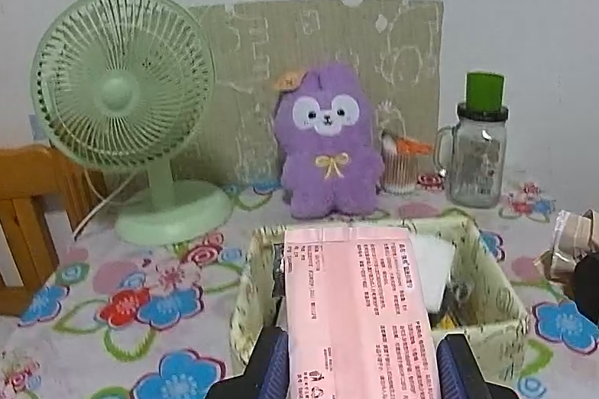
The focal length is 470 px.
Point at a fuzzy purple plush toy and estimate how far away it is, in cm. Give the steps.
Location: (322, 119)
Opposite edges: (282, 148), (373, 135)
Apparent size = sqrt((373 - 282)**2 + (148 - 135)**2) = 92 px
True size ~ 12.5 cm
Distance from the camera = focal length * true size / apparent size = 470 * 12.5 / 92 = 63.9 cm
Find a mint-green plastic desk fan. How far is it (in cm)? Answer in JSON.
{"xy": [123, 67], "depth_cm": 42.8}
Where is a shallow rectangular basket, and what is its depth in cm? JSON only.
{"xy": [497, 336], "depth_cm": 28.7}
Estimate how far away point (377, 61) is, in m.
0.69
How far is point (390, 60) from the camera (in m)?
0.69
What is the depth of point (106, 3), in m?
0.40
